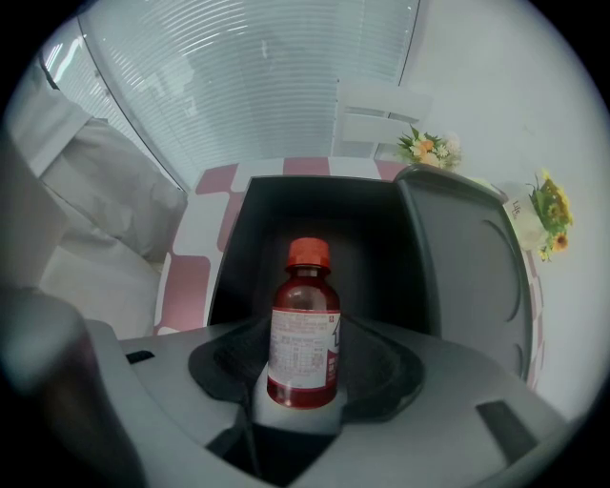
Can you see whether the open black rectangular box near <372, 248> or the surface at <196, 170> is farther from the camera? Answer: The surface at <196, 170>
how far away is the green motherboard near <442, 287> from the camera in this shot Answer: Not in frame
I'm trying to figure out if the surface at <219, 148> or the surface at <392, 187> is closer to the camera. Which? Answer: The surface at <392, 187>
